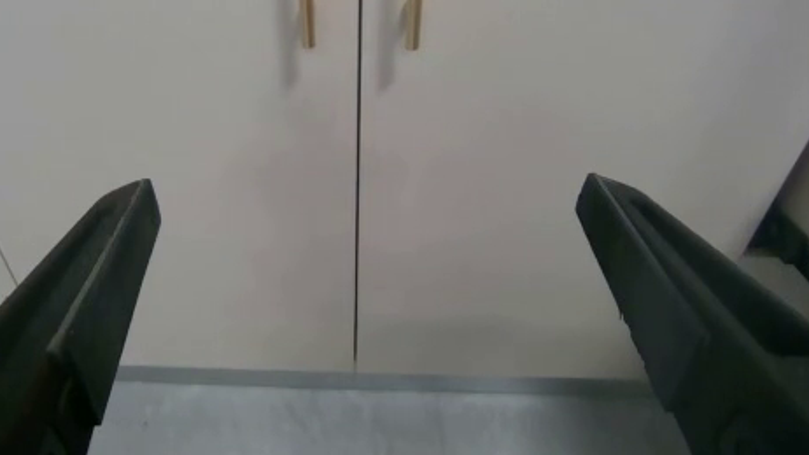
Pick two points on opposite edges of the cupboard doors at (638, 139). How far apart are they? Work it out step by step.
Real span ≈ 40.0 cm
Edges: (363, 139), (808, 139)
Span in pixels = 808 − 363 = 445 px
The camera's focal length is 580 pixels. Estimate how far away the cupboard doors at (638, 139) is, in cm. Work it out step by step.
Distance = focal length × real span ÷ span in pixels = 580 × 40.0 ÷ 445 = 52.1 cm
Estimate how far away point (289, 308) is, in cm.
69.3
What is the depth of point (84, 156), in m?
0.560
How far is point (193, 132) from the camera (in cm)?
53.7
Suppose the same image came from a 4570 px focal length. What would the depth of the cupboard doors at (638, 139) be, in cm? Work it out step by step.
Distance = focal length × real span ÷ span in pixels = 4570 × 40.0 ÷ 445 = 410.8 cm
